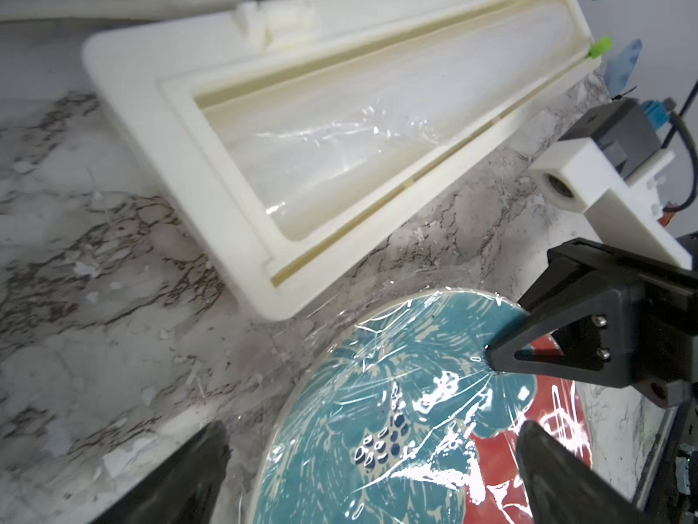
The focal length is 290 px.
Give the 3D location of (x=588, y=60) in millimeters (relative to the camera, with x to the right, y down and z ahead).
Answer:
(198, -155, 232)

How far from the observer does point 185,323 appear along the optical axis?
0.494 ft

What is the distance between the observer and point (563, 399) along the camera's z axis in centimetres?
20.4

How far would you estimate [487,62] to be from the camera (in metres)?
0.174

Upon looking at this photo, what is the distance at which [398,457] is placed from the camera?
16.7 centimetres

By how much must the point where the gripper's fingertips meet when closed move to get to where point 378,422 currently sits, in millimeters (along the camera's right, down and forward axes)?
(11, 33, 70)

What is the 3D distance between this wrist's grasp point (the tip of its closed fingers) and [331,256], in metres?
0.056

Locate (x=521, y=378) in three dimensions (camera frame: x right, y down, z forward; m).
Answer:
(0.121, 0.076, 0.196)

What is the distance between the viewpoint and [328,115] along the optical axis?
11.8 cm

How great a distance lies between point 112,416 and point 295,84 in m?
0.152

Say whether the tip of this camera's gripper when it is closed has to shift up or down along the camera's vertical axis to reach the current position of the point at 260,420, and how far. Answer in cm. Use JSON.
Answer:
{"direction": "down", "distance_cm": 2.6}

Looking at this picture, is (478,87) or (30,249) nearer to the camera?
(30,249)

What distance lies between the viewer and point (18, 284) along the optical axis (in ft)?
0.424

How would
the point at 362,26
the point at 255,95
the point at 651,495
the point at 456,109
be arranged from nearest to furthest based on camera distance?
1. the point at 255,95
2. the point at 362,26
3. the point at 456,109
4. the point at 651,495

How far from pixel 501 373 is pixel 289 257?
170mm

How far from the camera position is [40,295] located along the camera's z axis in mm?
131

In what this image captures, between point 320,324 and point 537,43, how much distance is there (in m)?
0.241

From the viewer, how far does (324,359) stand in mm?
143

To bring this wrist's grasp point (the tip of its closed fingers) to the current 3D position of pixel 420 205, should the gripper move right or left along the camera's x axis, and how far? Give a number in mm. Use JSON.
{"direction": "right", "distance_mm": 26}

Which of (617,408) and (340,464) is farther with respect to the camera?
(617,408)

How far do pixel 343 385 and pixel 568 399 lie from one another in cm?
17.5

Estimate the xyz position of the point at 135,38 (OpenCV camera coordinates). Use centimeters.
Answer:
(-6.1, -6.0, 9.0)

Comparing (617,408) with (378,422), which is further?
(617,408)

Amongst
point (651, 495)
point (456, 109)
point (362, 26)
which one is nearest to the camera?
point (362, 26)

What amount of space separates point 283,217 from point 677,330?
0.647ft

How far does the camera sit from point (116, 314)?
14.0 centimetres

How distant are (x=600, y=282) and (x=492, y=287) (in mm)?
92
